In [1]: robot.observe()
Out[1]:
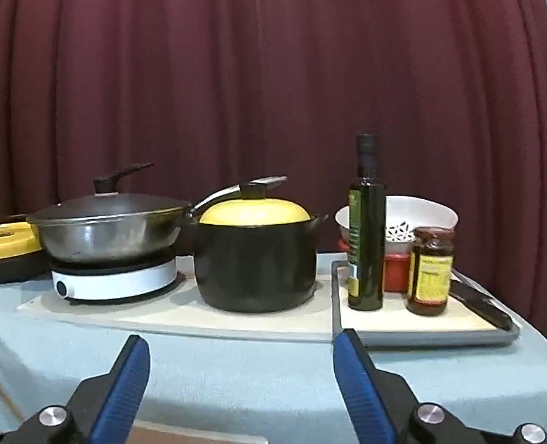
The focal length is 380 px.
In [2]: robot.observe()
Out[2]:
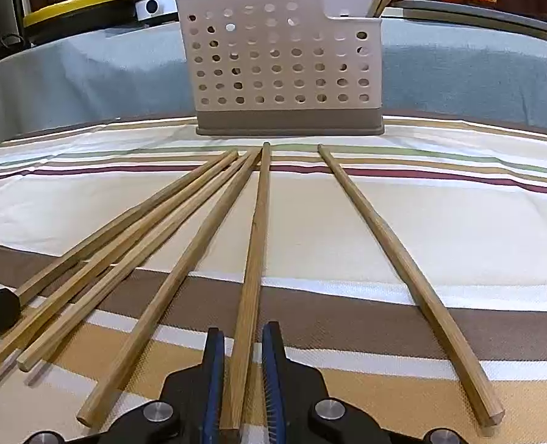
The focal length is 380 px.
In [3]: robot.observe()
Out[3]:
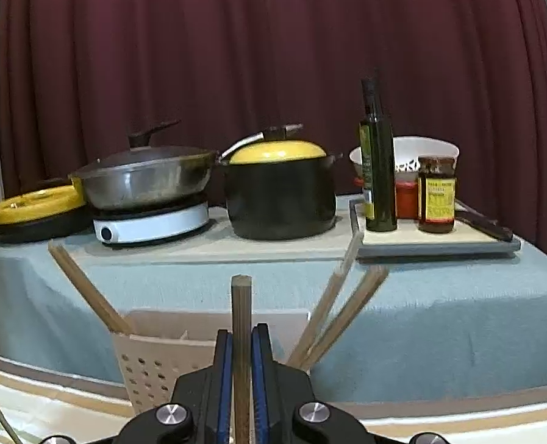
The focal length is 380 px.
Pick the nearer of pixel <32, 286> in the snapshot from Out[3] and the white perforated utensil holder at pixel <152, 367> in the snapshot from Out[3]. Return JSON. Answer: {"value": "white perforated utensil holder at pixel <152, 367> in the snapshot from Out[3]"}
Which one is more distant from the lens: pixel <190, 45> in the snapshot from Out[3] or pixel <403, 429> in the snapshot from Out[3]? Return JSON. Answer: {"value": "pixel <190, 45> in the snapshot from Out[3]"}
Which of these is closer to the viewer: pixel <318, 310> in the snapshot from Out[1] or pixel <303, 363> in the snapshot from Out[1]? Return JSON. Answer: {"value": "pixel <303, 363> in the snapshot from Out[1]"}
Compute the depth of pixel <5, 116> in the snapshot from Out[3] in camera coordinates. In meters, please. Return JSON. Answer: {"value_m": 1.011}
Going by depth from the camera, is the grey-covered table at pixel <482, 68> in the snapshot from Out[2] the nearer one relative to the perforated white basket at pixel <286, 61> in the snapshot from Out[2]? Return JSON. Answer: {"value": false}
